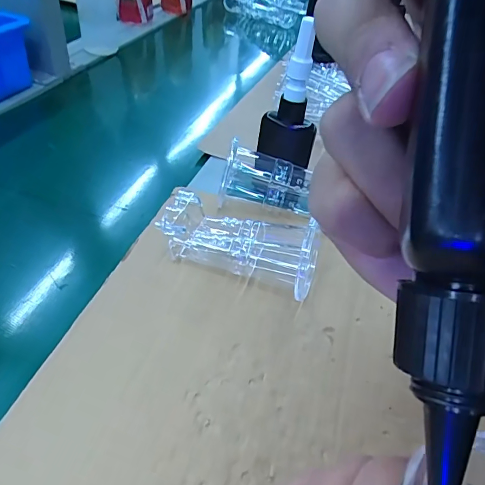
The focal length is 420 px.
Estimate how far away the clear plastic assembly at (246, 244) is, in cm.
36.5
